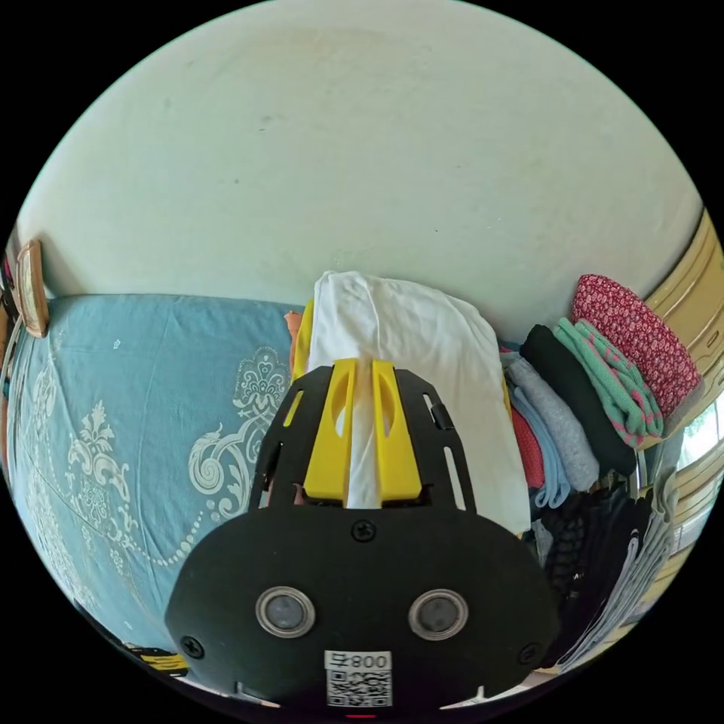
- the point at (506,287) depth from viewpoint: 41cm.
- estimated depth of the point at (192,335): 35cm.
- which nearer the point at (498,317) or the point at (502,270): The point at (502,270).
